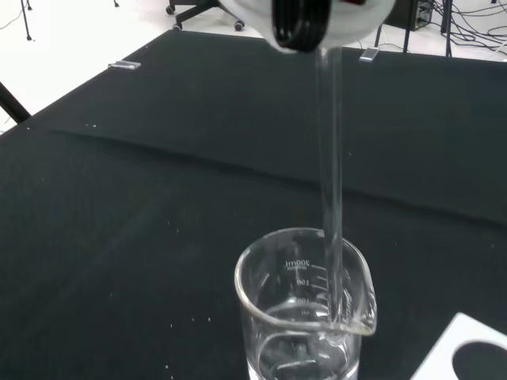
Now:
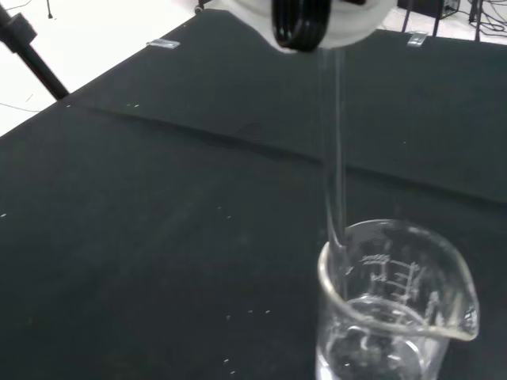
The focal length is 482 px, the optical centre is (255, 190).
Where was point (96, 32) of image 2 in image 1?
[74, 53]
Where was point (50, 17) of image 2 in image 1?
[28, 38]
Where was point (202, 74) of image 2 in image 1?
[161, 93]
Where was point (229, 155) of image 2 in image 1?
[182, 171]
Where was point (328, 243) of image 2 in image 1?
[245, 250]
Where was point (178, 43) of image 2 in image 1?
[139, 64]
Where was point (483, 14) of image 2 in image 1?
[454, 25]
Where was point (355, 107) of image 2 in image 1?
[305, 120]
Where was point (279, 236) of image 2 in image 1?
[225, 247]
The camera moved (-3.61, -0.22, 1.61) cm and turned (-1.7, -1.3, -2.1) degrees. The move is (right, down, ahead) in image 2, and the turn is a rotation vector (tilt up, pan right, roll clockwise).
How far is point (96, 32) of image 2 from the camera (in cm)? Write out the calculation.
In image 1: (74, 53)
Lens distortion: small
With the camera's turn undone = (74, 53) rotated by (1.7, 1.3, 2.1) degrees = (90, 32)
Disparity in x = 90 - 96 = -6 px, too small to triangulate
Depth ≈ 285.4 cm
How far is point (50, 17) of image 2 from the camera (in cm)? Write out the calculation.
In image 1: (28, 38)
Lens distortion: small
With the camera's turn undone = (28, 38) rotated by (1.7, 1.3, 2.1) degrees = (45, 16)
Disparity in x = 45 - 50 = -5 px, too small to triangulate
Depth ≈ 310.1 cm
